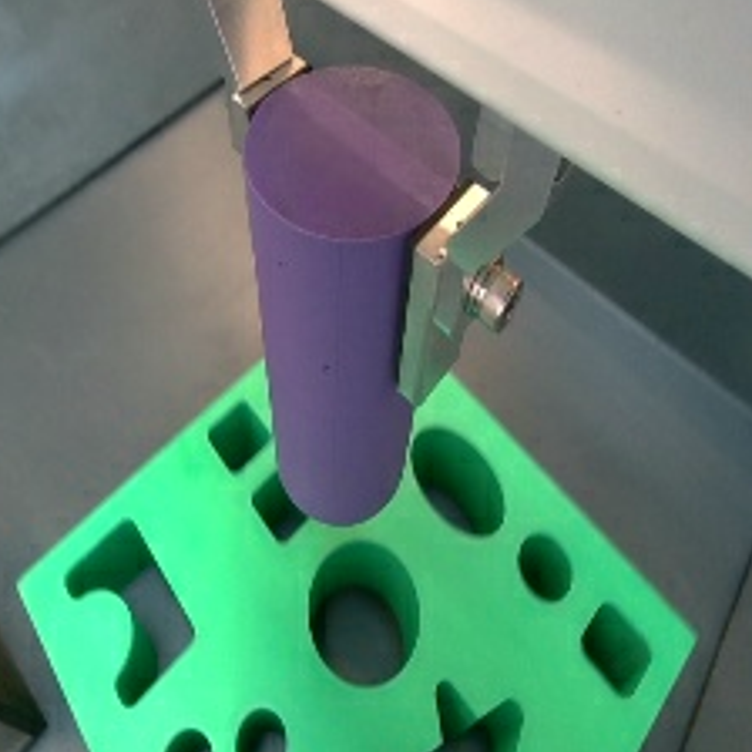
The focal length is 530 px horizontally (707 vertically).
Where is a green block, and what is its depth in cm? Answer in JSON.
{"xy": [522, 626], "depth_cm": 24.2}
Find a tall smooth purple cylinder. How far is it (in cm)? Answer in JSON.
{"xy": [340, 166], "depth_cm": 11.8}
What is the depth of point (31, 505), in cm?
32.0
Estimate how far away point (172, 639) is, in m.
0.29
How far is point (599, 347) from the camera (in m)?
0.37
